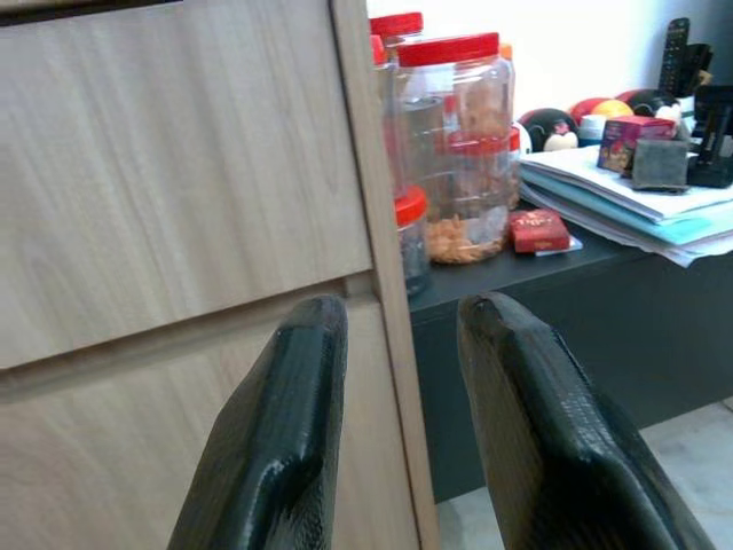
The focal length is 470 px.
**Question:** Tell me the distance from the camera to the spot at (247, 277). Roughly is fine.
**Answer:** 27 centimetres

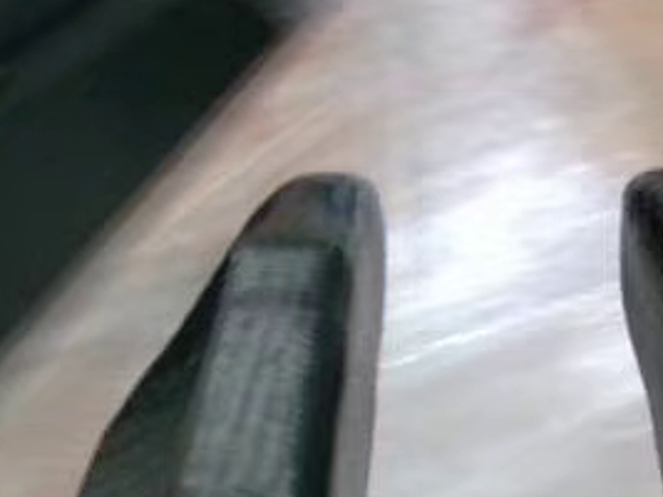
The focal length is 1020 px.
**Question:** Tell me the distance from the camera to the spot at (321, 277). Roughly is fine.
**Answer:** 7 centimetres

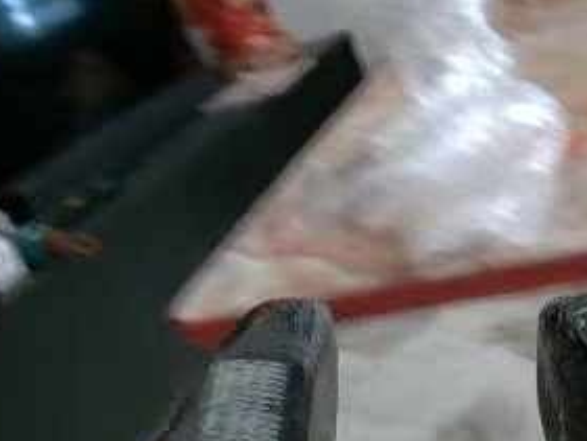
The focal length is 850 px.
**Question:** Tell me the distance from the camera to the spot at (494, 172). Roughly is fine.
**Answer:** 43 centimetres

